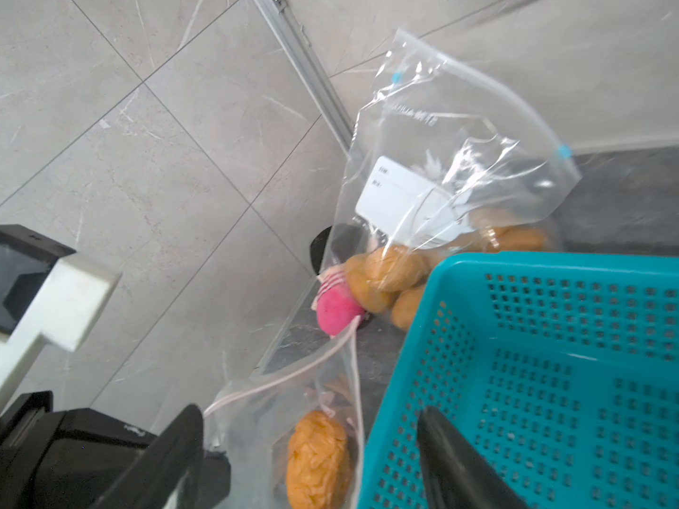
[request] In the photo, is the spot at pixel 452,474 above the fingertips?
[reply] No
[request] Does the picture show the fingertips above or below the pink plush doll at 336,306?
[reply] Below
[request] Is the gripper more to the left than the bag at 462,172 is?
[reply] Yes
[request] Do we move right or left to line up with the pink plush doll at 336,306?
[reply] right
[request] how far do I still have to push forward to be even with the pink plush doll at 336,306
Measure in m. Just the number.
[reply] 0.318
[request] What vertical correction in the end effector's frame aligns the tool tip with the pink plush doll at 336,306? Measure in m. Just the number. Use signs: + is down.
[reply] 0.209
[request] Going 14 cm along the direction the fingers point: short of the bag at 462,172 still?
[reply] Yes
